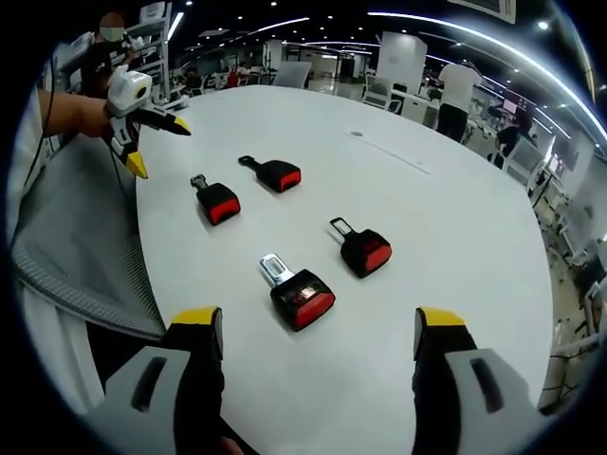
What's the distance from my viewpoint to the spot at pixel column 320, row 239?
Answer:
Somewhere near 27.2 centimeters.
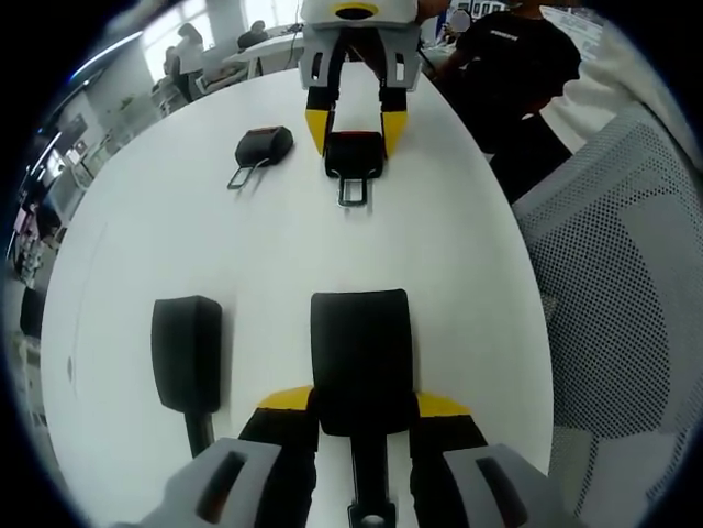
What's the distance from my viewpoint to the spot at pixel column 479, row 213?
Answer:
Somewhere near 16.8 centimeters.
